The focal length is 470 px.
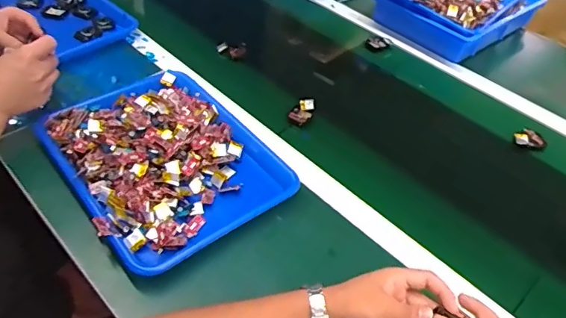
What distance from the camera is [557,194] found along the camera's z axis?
1.158 metres

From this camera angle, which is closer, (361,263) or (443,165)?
(361,263)

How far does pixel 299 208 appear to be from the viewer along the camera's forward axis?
23.89 inches

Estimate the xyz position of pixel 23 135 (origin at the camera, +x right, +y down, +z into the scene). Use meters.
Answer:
(-0.368, -0.033, 0.665)

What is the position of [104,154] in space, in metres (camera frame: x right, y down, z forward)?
(-0.240, -0.006, 0.632)

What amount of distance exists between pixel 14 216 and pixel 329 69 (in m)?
0.935

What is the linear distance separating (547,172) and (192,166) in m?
0.945

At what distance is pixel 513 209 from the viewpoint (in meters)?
1.210

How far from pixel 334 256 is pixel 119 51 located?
53.8 cm

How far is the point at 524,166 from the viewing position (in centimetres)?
119.2

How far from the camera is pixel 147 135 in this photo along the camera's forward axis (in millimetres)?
633

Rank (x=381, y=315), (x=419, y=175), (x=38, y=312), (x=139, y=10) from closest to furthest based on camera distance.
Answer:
(x=381, y=315) → (x=38, y=312) → (x=419, y=175) → (x=139, y=10)

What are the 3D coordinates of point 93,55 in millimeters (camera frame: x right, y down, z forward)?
(-331, -181, 820)

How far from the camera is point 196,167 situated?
2.091 feet

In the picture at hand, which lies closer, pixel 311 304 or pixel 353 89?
pixel 311 304

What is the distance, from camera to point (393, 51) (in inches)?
36.94

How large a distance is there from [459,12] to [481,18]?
1.98 inches

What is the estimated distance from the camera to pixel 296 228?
23.50 inches

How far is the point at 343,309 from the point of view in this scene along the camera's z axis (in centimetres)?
46.4

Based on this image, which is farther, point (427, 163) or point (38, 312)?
point (427, 163)

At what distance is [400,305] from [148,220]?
1.020 feet

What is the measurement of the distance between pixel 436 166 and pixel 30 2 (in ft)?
3.403

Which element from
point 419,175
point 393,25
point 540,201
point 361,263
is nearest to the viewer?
point 361,263
